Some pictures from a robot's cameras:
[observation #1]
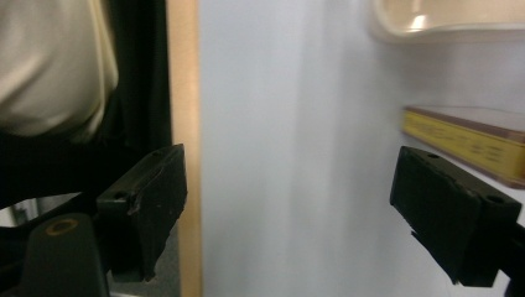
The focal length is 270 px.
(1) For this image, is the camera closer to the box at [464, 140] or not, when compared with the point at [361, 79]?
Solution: yes
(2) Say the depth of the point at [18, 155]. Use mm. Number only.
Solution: 280
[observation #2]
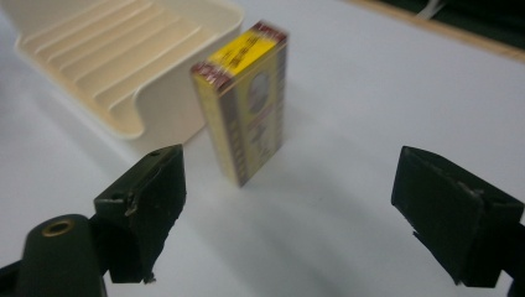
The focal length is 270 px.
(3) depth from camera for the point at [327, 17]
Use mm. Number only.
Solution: 380
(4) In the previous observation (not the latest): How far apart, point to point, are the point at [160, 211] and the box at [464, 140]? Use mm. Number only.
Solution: 148
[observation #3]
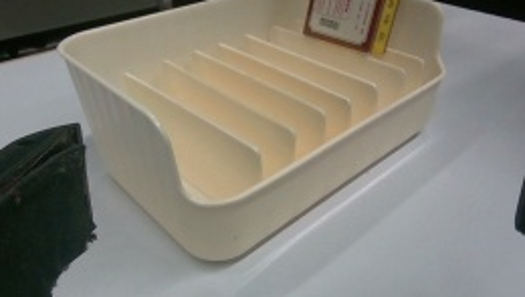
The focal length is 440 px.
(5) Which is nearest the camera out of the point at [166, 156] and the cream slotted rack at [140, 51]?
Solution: point at [166, 156]
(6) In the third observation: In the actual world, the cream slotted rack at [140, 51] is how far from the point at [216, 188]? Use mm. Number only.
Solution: 107
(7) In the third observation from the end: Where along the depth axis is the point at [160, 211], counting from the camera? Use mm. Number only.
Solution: 78
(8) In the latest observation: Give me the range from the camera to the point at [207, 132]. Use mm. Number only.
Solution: 234
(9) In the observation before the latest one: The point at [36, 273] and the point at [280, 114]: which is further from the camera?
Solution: point at [280, 114]
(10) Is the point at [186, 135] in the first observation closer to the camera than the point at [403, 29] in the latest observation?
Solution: yes
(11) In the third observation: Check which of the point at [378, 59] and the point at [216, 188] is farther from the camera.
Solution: point at [378, 59]
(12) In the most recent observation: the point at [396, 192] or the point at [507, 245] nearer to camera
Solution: point at [507, 245]
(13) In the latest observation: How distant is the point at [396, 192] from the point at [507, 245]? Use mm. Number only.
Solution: 67
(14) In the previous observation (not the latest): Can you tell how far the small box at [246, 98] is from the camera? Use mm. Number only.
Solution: 164
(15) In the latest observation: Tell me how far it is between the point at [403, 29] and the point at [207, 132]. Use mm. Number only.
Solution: 180
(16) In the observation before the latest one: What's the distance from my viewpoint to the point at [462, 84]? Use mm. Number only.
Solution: 298
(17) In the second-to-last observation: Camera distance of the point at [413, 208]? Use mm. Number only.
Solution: 84
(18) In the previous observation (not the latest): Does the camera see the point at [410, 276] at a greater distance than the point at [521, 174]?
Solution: no
